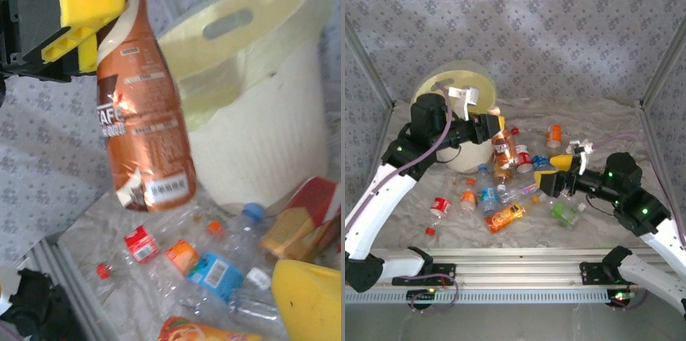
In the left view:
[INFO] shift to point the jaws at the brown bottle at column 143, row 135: Right 0.5 cm, then up 1.9 cm.
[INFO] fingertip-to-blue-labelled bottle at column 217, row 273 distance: 32.6 cm.
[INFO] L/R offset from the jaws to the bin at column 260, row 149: Right 17.2 cm.
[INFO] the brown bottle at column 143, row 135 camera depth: 17.0 cm.
